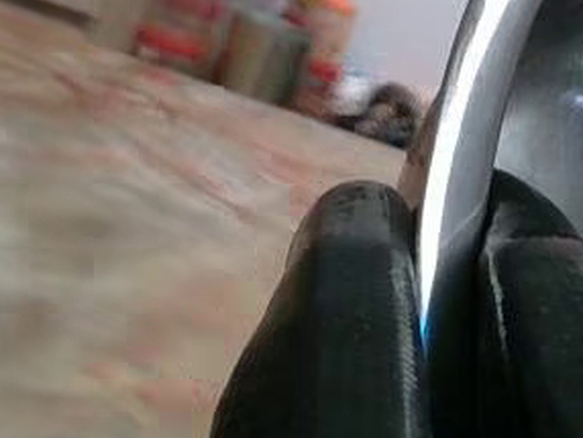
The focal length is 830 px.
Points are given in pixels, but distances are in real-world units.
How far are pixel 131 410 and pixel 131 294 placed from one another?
0.322 feet

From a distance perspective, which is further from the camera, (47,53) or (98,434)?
(47,53)

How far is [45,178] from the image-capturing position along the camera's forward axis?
0.55m

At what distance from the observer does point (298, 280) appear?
7.0cm

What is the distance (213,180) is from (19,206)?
190 millimetres

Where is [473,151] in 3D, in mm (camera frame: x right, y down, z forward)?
(18, -6, 79)

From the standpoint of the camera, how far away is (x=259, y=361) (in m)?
0.07

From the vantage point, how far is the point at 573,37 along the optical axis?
0.14 metres

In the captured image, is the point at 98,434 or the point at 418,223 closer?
the point at 418,223

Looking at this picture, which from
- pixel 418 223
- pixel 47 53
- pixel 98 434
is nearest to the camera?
pixel 418 223

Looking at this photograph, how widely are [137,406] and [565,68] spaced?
288mm

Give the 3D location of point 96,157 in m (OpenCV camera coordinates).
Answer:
(-0.141, -0.045, 0.614)

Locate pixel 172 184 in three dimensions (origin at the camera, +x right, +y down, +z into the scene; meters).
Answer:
(-0.088, -0.026, 0.627)

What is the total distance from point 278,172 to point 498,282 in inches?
26.78

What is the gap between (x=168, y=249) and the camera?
0.53m

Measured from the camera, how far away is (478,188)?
0.258ft

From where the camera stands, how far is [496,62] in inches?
3.18

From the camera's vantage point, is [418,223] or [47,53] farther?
[47,53]

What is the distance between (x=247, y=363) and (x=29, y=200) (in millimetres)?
473

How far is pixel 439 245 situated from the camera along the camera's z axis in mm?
75

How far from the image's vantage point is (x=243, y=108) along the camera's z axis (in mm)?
867

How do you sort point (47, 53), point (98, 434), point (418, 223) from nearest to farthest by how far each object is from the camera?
point (418, 223) → point (98, 434) → point (47, 53)

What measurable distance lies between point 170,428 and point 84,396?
0.04m
